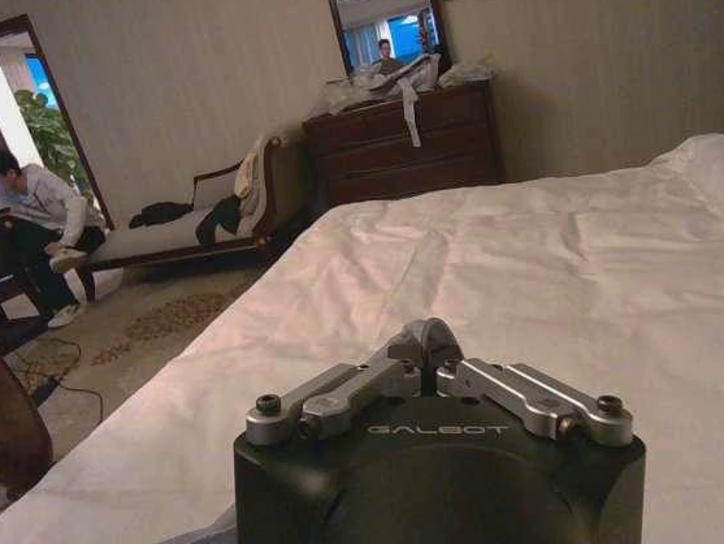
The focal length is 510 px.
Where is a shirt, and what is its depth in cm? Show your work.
Location: (51, 204)
Opposite edges: (40, 224), (60, 180)
Span in the image = √((60 − 40)² + (224 − 180)²) = 48 px
Actual span ≈ 33.0 cm
Depth = focal length × actual span / span in the image = 510 × 33.0 / 48 = 350.6 cm
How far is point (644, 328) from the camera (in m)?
0.689
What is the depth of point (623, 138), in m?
3.364
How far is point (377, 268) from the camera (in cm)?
116.0
